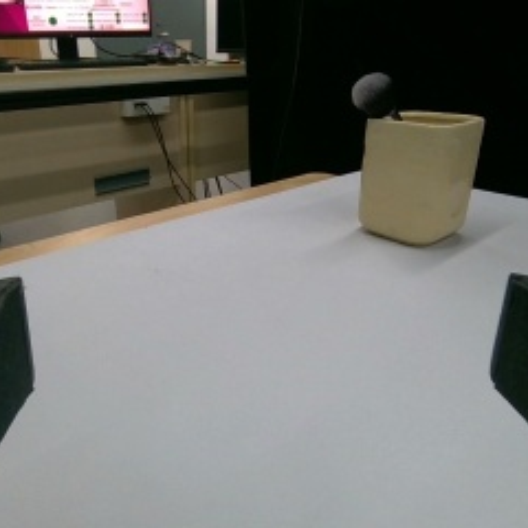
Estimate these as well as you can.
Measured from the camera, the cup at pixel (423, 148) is 395 millimetres away.
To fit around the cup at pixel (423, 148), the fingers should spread 94 millimetres.
